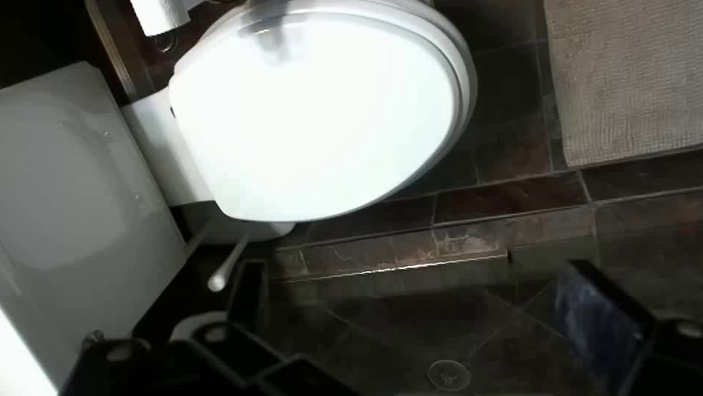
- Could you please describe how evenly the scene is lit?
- The lighting is very uneven, with an overexposed bright area in the middle and dark surroundings.
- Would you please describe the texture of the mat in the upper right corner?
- The mat has a bumpy, woven-looking texture.
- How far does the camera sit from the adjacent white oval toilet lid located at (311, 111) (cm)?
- About 83.5 centimetres
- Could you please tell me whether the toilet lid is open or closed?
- The toilet lid is closed.
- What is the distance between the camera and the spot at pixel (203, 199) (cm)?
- About 100.2 centimetres
